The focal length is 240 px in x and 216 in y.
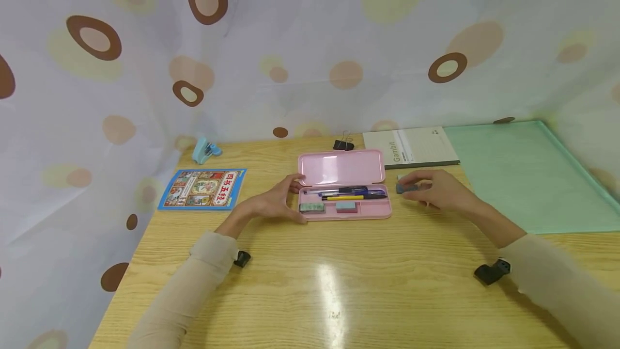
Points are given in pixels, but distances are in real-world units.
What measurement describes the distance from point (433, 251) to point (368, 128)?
377 mm

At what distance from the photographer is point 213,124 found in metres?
0.669

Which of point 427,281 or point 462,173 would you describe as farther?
point 462,173

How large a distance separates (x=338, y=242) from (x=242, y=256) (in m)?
0.190

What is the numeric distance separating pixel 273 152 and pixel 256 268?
349mm

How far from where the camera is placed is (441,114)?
61.1 cm

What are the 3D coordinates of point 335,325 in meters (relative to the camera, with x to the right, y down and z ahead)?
(0.052, 0.278, 0.400)

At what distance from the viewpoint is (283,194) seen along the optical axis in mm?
510

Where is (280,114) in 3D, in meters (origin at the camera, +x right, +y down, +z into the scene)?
(-0.064, -0.180, 0.635)

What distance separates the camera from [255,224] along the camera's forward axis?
0.542 metres

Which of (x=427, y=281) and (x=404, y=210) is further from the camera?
(x=404, y=210)

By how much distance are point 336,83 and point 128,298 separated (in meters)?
0.665

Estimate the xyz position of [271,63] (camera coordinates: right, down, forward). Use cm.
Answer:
(-7.0, -26.7, 51.7)

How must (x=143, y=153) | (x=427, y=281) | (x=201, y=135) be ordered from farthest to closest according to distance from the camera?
(x=201, y=135), (x=143, y=153), (x=427, y=281)

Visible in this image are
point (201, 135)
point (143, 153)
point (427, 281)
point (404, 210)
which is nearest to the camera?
point (427, 281)

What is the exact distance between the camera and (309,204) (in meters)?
0.529

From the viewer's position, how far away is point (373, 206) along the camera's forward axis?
0.521 m

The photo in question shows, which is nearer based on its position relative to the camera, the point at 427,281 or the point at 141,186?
the point at 427,281

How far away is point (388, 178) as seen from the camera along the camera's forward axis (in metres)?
0.577

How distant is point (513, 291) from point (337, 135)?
0.503m

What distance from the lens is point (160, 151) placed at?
64.0cm

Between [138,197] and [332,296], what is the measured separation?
0.538 meters

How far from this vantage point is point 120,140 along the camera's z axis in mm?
538
